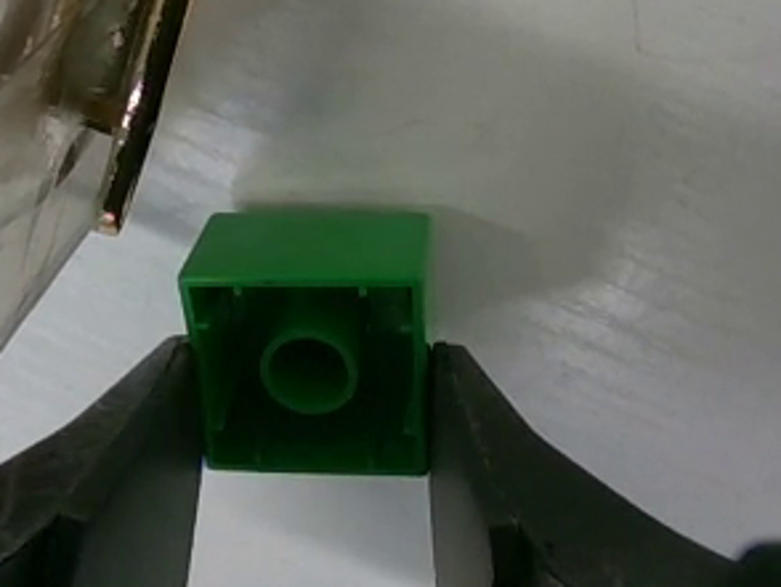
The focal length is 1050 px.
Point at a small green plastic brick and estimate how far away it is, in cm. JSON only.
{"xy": [306, 304], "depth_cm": 13.8}
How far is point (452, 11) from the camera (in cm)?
13.6
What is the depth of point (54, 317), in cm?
16.7
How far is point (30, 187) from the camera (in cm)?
10.4
